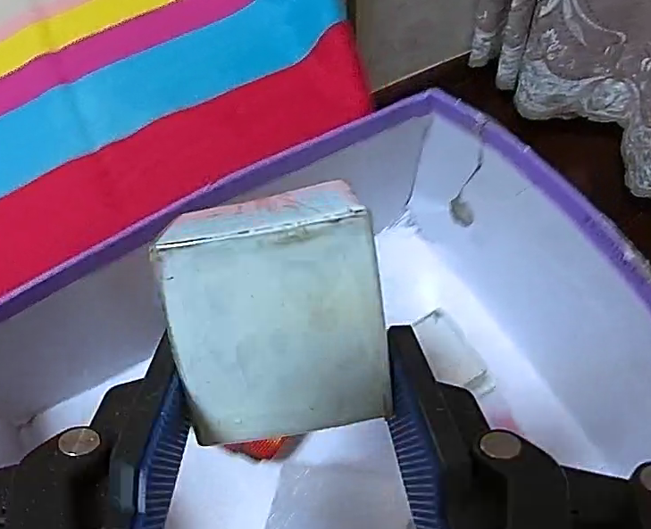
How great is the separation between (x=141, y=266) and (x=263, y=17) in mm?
165

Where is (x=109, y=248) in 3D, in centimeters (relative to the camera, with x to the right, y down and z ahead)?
(-9.2, -0.5, 22.1)

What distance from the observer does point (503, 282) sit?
300 millimetres

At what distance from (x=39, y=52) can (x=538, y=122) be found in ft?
3.121

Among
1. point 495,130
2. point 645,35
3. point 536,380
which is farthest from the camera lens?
point 645,35

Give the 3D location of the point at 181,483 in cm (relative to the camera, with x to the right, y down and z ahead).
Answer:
(-7.5, 12.0, 27.4)

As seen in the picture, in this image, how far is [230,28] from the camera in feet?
0.984

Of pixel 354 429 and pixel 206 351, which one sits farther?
pixel 354 429

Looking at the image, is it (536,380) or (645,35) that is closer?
(536,380)

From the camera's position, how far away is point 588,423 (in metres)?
0.280

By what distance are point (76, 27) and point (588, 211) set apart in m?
0.325

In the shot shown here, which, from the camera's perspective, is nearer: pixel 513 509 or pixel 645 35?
pixel 513 509

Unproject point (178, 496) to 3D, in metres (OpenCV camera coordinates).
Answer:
(-0.076, 0.127, 0.271)

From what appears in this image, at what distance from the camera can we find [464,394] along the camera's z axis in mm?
96

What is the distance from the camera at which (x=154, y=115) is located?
0.882ft

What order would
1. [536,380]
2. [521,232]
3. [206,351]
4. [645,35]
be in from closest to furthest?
[206,351] < [521,232] < [536,380] < [645,35]

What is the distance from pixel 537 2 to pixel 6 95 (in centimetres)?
85.7

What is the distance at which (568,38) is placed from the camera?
790 millimetres

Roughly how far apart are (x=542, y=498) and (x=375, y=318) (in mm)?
44

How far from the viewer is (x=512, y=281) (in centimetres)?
29.4

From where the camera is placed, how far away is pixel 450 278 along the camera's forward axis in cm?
33.5

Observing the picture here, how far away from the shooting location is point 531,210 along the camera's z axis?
0.255 metres

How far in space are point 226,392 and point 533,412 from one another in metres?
0.250
